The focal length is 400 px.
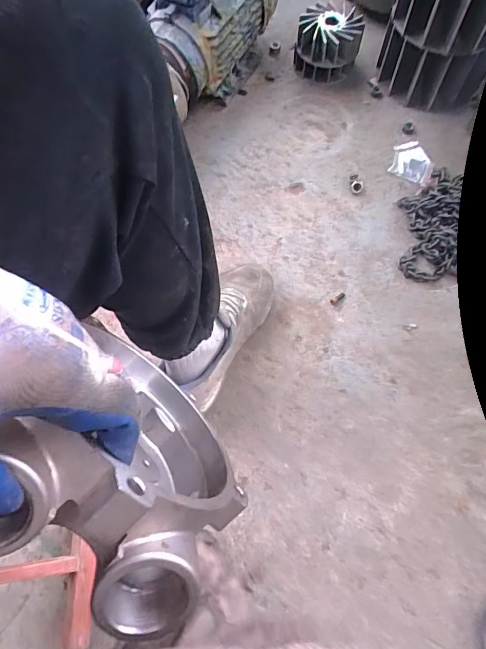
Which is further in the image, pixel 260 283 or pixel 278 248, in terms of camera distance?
pixel 278 248

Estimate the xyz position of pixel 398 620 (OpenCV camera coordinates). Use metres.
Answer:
(0.219, 0.415, 0.555)

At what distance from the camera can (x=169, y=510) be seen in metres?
0.24

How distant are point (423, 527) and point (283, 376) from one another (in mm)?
308

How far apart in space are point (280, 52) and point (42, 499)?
3.730 feet

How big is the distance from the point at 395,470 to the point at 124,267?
1.736ft

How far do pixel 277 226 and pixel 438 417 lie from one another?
1.505 ft

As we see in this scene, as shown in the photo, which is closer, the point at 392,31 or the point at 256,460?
the point at 256,460

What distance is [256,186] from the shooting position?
842mm

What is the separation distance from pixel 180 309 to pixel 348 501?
420 mm

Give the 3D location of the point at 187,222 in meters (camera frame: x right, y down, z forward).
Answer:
(-0.049, -0.090, 0.348)

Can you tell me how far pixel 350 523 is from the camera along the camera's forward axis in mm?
597

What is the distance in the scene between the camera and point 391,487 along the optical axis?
0.61 meters

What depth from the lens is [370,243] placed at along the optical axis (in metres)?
0.78

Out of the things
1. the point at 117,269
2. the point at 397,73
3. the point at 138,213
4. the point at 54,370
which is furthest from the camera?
the point at 397,73

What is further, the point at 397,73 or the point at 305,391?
the point at 397,73

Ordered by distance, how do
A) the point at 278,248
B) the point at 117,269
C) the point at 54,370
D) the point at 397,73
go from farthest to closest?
1. the point at 397,73
2. the point at 278,248
3. the point at 117,269
4. the point at 54,370

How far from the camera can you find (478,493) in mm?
609

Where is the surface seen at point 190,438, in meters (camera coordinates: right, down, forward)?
(-0.052, 0.112, 0.389)

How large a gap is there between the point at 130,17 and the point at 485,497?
2.387 ft

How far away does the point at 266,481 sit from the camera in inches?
24.59

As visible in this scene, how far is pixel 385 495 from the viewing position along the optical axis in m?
0.61

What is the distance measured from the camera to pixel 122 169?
0.811 ft
